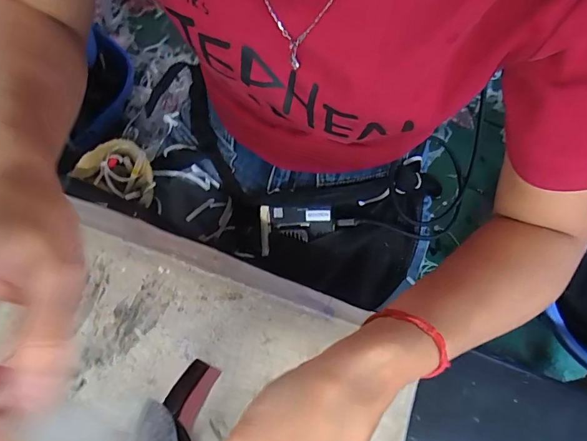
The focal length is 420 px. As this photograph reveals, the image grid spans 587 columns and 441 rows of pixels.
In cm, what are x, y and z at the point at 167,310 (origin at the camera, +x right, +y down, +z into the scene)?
(-9.8, 7.0, 32.7)

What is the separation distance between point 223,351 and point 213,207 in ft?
0.668

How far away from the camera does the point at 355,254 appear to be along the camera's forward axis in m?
0.438

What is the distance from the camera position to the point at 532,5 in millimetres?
177

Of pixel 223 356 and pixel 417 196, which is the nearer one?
pixel 223 356

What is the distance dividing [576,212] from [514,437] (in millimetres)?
183

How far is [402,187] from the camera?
1.421 feet

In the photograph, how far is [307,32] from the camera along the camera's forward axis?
23.1 cm

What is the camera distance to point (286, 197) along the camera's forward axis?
43.4cm

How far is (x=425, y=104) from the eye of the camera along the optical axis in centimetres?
24.7

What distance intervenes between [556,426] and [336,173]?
286 mm

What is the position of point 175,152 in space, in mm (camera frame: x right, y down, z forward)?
(-132, -77, 470)

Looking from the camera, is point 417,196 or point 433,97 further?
point 417,196

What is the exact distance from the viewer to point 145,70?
118.8 cm

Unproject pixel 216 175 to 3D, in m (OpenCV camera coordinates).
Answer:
(-0.090, -0.053, 0.491)

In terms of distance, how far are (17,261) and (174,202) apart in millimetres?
322

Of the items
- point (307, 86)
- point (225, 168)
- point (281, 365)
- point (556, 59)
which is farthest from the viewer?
point (225, 168)

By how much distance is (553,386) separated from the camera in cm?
34.0

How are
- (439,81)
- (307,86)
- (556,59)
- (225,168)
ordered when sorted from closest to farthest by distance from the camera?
(556,59), (439,81), (307,86), (225,168)

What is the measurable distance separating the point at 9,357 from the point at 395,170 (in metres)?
0.366

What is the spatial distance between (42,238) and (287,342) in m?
0.195

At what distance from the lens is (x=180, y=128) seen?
1.630ft

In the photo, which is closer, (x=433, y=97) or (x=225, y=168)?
(x=433, y=97)
